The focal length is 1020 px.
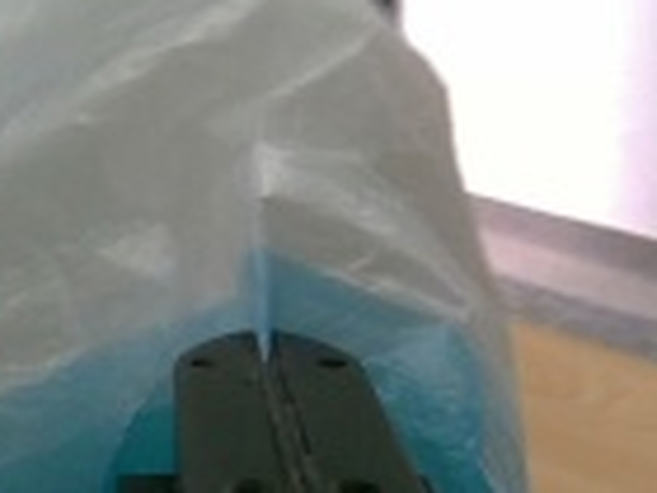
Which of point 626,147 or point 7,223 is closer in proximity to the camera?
point 7,223

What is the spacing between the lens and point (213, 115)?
131 millimetres

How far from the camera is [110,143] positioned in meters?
0.124

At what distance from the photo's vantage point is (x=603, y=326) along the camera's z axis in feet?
5.790

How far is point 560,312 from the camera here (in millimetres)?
1808

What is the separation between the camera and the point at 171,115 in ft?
0.423

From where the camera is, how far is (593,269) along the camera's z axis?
1.903m

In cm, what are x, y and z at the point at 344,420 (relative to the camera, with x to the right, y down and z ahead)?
(0.1, 1.5, 9.0)

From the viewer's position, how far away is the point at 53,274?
0.119 meters

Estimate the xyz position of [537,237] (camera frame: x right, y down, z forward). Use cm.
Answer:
(37.1, -1.2, 195.5)

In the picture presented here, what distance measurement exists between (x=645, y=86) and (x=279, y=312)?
1743 mm

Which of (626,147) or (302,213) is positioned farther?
(626,147)

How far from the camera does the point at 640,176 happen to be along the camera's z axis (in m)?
1.831

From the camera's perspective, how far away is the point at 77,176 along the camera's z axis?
0.400 feet

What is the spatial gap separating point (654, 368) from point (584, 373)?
0.107 feet

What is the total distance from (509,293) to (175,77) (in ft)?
5.794

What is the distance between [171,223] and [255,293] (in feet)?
0.047

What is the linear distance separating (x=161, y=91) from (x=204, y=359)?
4.0 cm

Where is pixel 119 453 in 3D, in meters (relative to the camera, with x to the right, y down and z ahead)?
(-0.024, 0.023, 0.113)

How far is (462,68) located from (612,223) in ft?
1.239
